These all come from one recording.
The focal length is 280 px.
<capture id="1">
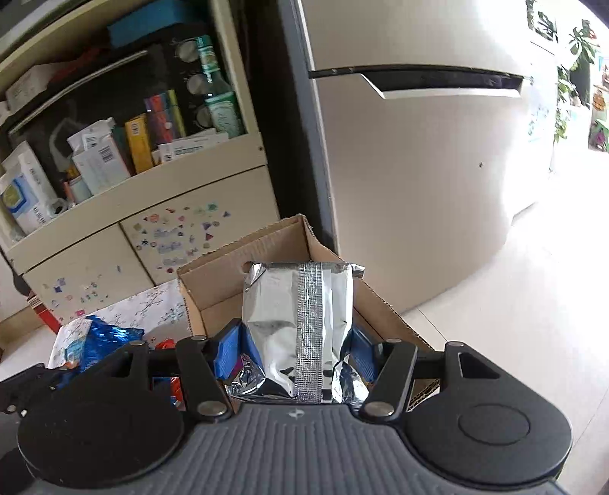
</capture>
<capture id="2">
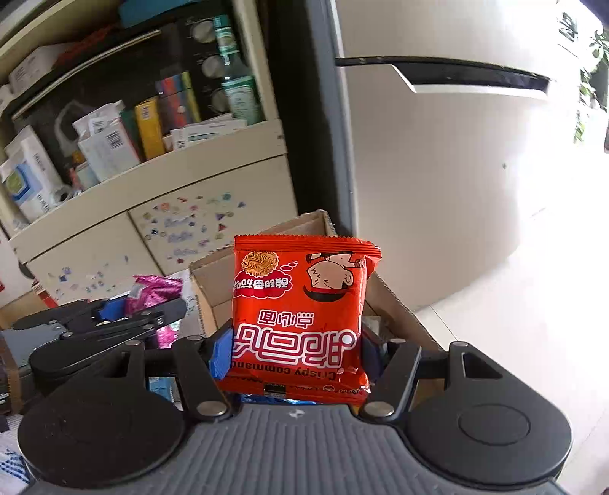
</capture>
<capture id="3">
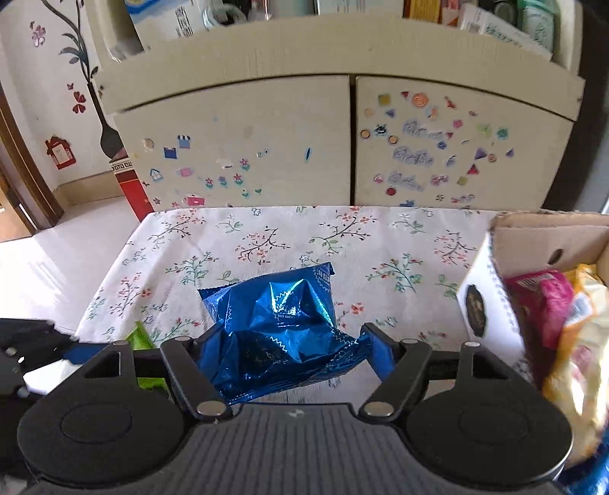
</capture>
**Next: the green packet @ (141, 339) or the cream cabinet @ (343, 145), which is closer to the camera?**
The green packet sits closer.

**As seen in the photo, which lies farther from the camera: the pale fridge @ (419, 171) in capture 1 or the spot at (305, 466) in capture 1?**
Farther: the pale fridge @ (419, 171) in capture 1

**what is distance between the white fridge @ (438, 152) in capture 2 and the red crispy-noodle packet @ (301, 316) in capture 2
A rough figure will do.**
They're about 37 cm apart.

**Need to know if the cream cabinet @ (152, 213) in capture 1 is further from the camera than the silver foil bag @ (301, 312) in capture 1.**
yes

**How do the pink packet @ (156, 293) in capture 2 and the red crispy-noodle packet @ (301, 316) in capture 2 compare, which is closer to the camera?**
The red crispy-noodle packet is in front.

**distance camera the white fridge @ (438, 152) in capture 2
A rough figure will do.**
It's 37 cm away.

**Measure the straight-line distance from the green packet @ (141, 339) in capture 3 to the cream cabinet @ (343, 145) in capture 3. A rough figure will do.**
Looks like 24 cm.

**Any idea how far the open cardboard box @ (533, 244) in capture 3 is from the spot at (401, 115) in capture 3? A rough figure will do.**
My estimate is 16 cm.

